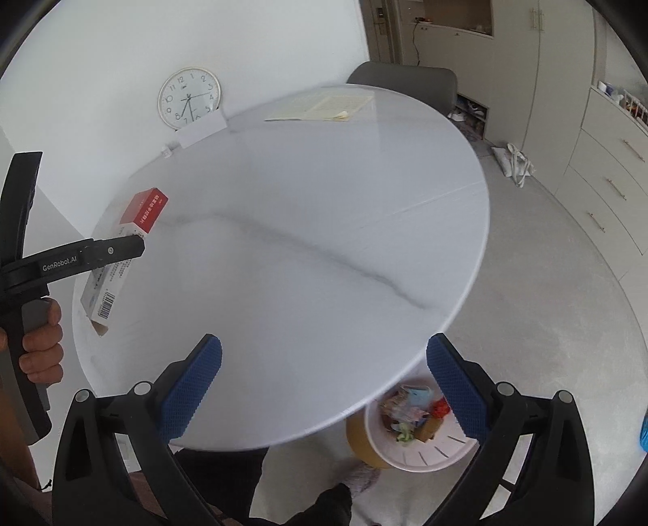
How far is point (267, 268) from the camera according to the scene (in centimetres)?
36.9

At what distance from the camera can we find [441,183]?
398 mm

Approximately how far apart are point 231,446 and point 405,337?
25.4 centimetres

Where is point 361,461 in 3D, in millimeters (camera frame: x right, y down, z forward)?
(144, 757, 740)

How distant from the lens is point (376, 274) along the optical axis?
32.8 cm

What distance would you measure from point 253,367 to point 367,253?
0.716ft

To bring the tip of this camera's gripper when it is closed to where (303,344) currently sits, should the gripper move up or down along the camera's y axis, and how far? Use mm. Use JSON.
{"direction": "down", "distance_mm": 59}

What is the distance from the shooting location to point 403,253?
0.34m

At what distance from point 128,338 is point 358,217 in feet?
1.55

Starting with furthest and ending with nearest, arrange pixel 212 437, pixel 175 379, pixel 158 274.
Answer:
pixel 158 274 > pixel 212 437 > pixel 175 379

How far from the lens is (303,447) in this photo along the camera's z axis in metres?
0.81

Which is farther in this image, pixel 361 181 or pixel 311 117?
pixel 311 117

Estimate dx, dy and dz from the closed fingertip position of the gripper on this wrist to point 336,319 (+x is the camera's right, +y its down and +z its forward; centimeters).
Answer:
(1.5, 2.9, 17.5)

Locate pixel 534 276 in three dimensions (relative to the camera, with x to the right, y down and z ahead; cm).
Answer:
(111.0, 5.1, 96.4)

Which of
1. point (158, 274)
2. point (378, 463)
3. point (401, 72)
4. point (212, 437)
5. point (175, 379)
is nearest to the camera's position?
point (175, 379)

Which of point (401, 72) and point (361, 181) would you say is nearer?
point (361, 181)

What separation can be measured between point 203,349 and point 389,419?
2.033 ft

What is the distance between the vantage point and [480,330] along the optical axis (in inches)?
36.06

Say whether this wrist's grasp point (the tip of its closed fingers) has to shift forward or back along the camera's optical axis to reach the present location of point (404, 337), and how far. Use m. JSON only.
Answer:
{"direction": "forward", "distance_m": 0.146}

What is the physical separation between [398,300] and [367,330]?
55 mm

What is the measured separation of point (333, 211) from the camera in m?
0.41

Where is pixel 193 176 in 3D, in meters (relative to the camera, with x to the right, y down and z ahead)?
(-0.363, -0.251, 0.597)

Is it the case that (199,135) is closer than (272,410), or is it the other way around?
(272,410)

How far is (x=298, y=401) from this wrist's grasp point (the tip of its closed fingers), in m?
0.18

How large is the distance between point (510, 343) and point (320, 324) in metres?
1.03

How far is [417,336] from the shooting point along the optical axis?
0.892 ft

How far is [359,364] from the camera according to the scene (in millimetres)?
269
